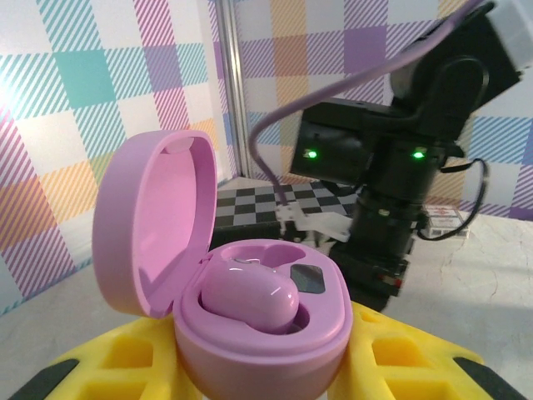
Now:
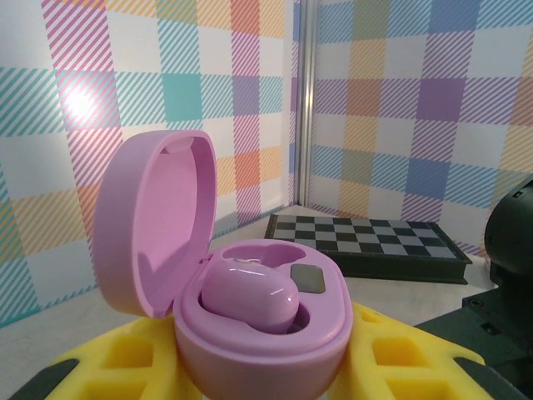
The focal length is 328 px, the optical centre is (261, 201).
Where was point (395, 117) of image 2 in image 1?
[324, 74]
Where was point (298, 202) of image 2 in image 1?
[242, 174]
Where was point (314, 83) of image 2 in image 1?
[238, 46]
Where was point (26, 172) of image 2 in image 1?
out of view
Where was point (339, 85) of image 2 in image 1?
[264, 45]
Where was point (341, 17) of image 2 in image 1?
out of view
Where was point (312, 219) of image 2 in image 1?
[253, 191]
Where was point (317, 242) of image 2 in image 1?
[257, 214]
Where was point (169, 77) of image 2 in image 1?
[65, 56]
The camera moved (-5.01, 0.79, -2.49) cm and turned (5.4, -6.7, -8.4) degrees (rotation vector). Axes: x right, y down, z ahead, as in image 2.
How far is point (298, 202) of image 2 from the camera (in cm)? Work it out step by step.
Same point in image 1: (242, 174)
Lens distortion: small
Corrected for the turn = (242, 174) rotated by (-5.4, 6.7, 8.4) degrees = (282, 205)
Parallax in x = 282 − 298 = -16 px
Pixels from centre = 282 − 261 = 21 px
Depth = (focal length × move right − pixels from centre × move ahead) ÷ parallax = (328 × (-5.01) − 21 × (-2.49)) ÷ (-16) = (-1643.28 − (-52.29)) ÷ (-16) = -1590.99 ÷ (-16) = 99.4 cm
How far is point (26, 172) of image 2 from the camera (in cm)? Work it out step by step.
Same point in image 1: out of view, so can't triangulate
Depth ≈ 46.4 cm
